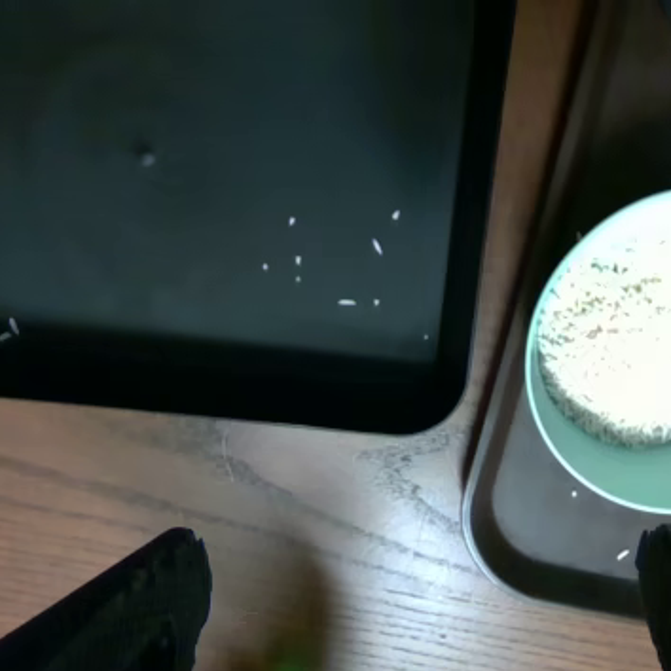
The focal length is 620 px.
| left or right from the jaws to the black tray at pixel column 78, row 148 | Left |
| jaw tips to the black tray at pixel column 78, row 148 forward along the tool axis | 18.0 centimetres |
